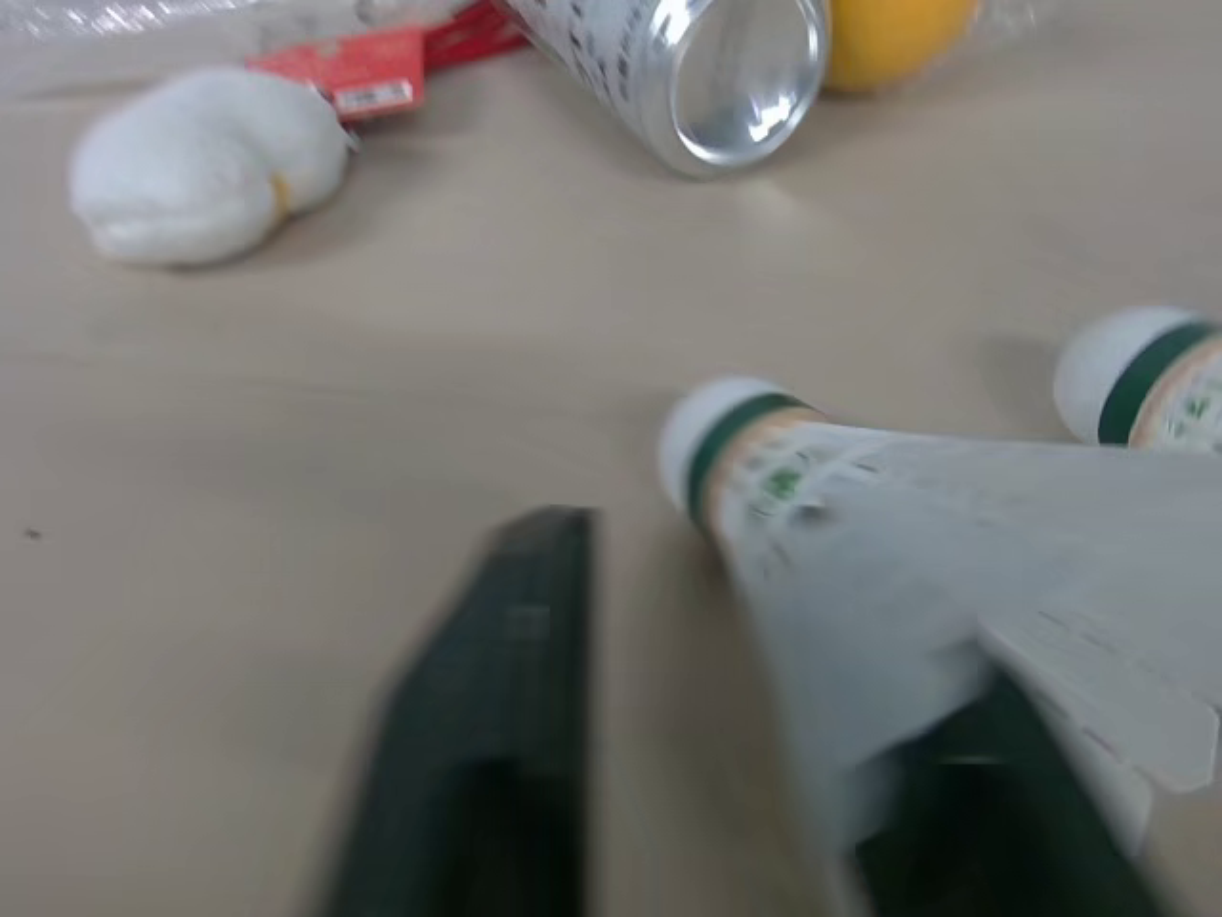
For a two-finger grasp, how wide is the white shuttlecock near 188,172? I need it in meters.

The white shuttlecock near 188,172: about 0.046 m.

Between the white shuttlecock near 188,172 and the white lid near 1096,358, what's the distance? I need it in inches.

I'd say 8.2 in.

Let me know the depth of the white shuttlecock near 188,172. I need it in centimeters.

Maybe 18.8 cm.

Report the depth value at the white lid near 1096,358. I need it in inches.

I'd estimate 4.9 in.

